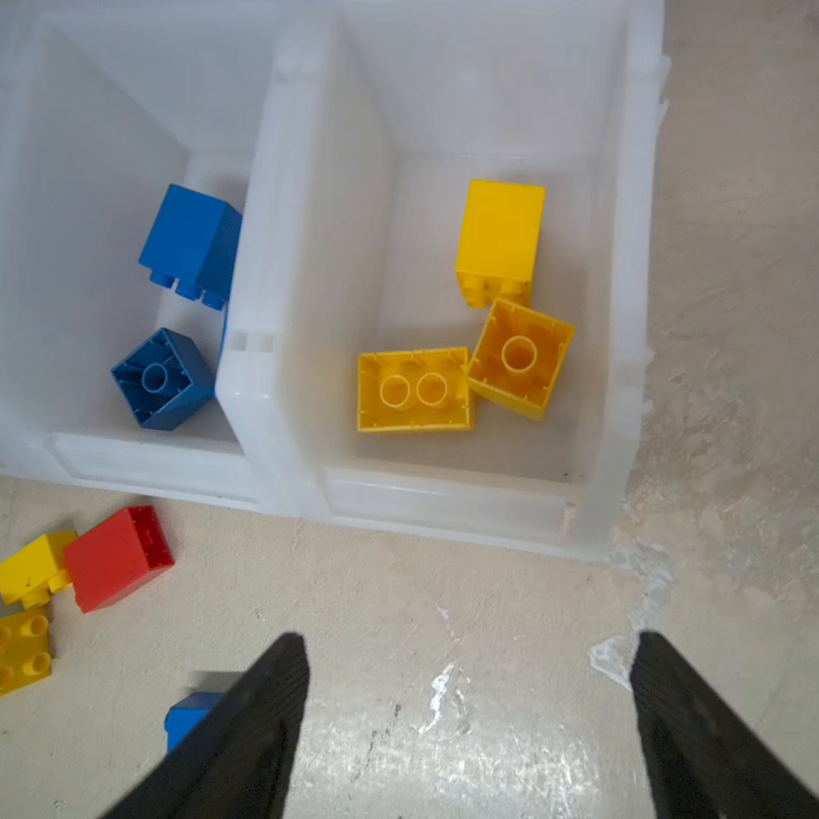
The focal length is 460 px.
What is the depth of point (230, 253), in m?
0.220
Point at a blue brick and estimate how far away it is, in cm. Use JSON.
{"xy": [166, 377], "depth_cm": 21.3}
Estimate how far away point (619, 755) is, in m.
0.188
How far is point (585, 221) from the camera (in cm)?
21.7
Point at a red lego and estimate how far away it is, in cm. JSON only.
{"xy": [116, 555], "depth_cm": 21.5}
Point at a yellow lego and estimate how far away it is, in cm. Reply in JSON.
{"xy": [502, 211], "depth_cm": 18.9}
